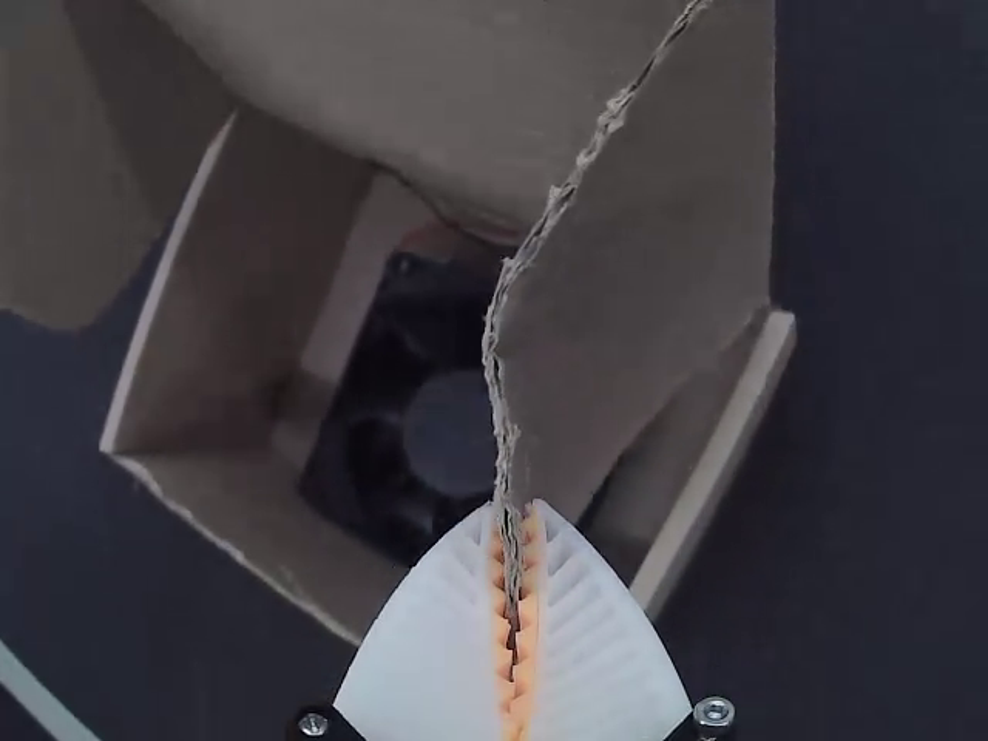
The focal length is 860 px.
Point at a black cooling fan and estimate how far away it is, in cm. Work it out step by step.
Position in the image: (399, 466)
Opposite edges: (372, 542), (480, 276)
Size in the image = sqrt((480 - 372)^2 + (542 - 276)^2) = 287 px
Actual size ≈ 9.8 cm
Depth = focal length * actual size / size in the image = 860 * 9.8 / 287 = 29.4 cm
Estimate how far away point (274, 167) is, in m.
0.26
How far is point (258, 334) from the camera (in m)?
0.29
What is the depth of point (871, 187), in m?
0.25
